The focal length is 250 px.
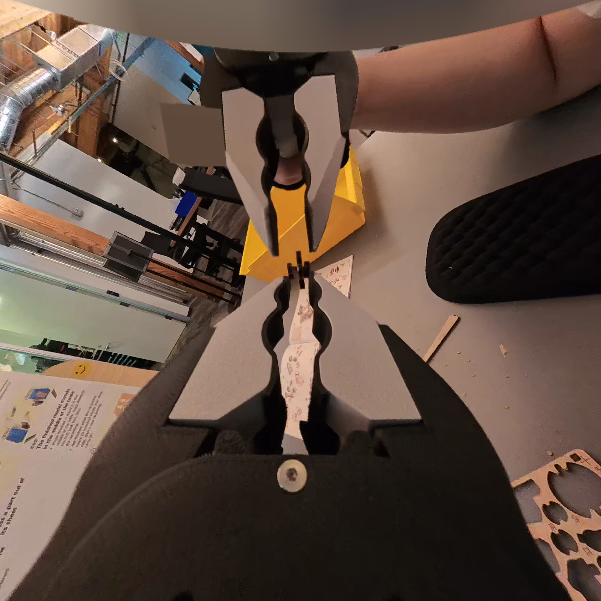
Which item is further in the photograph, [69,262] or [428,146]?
[69,262]

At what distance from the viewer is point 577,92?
24.3 centimetres

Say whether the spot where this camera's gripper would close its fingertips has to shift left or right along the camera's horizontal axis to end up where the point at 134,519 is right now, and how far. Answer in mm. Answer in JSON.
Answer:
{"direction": "left", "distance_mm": 29}

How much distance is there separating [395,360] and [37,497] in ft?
1.64

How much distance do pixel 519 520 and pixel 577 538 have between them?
0.21 metres

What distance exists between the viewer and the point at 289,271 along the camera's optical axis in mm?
158

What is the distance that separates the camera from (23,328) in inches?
135.57

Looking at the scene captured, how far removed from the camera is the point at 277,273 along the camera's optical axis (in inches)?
22.68

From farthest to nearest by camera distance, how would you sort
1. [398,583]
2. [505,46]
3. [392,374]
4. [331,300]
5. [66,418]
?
1. [66,418]
2. [505,46]
3. [331,300]
4. [392,374]
5. [398,583]

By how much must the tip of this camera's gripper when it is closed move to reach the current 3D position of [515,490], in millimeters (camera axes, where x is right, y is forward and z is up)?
(166, 41, -160)

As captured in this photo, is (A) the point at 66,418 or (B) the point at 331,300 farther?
(A) the point at 66,418

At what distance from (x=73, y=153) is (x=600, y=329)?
6762 mm

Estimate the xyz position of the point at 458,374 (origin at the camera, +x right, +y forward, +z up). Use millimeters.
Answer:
(159, 254, -75)

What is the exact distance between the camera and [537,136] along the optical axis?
28.1 cm

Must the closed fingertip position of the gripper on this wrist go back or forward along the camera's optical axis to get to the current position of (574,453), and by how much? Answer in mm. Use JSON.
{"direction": "forward", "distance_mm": 25}

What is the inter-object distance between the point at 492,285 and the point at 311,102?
8.96 inches

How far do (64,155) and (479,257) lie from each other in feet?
21.67

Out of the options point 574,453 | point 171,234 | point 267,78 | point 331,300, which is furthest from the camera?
point 171,234

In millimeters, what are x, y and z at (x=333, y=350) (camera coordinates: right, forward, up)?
(11, 84, -17)

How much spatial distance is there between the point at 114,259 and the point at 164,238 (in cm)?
151.8

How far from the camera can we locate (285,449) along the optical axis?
0.40 m

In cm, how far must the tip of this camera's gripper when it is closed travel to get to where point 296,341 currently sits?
33.7

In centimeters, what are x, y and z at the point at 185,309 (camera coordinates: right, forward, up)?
(-193.7, 423.4, -15.5)

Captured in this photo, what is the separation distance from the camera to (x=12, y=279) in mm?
3135

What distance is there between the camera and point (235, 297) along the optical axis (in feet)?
9.14

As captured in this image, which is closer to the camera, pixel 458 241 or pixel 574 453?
pixel 574 453

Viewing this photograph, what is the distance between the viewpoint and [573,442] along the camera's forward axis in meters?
0.18
